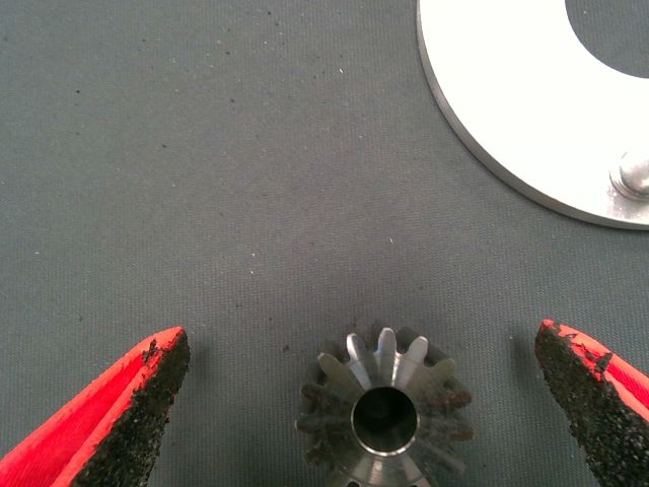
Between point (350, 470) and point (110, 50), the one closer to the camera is point (350, 470).
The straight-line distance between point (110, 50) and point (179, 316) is 9 centimetres.
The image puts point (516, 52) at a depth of 12 centimetres.
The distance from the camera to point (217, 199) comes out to 12 centimetres.
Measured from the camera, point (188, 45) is 13 centimetres away.
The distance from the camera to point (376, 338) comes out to 11 centimetres.
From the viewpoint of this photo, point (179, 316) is 12 centimetres away.
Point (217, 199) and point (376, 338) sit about 6 centimetres from each other.
